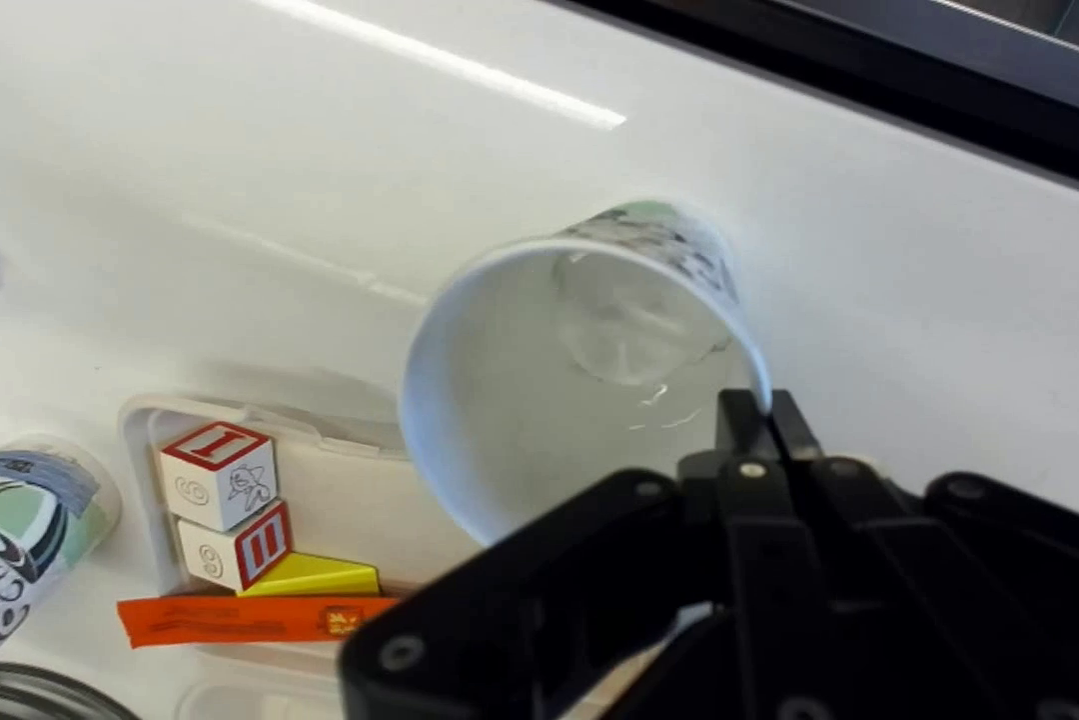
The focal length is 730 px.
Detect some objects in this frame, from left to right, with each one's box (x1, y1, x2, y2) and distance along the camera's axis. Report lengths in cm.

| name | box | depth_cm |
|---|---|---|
| orange packet | [117, 596, 400, 648] | 33.2 |
| clear plastic container | [119, 395, 646, 720] | 32.5 |
| wooden letter block | [160, 422, 278, 532] | 29.4 |
| wooden letter block | [178, 500, 293, 592] | 31.0 |
| yellow block | [237, 553, 380, 597] | 33.4 |

